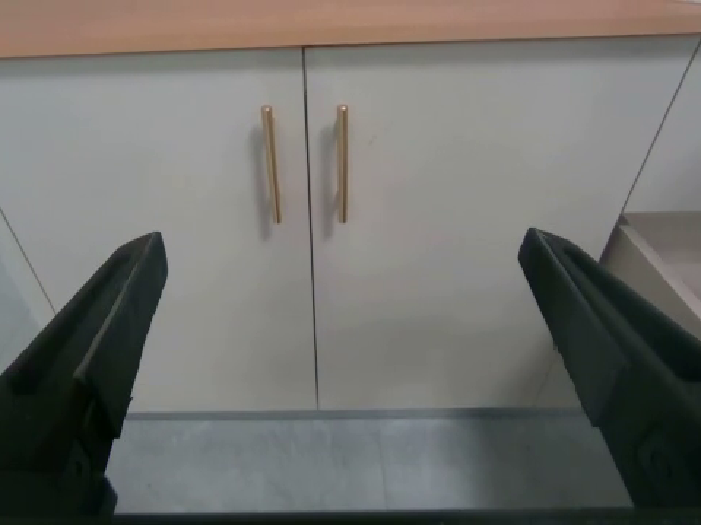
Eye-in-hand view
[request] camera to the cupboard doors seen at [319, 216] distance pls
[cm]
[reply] 59.5
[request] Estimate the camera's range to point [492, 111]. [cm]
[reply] 52.1
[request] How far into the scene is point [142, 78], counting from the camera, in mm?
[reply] 470
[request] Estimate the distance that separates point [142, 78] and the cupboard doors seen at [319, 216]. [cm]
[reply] 25.1
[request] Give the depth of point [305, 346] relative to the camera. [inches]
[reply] 29.6
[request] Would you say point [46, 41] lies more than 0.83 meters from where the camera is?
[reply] No.
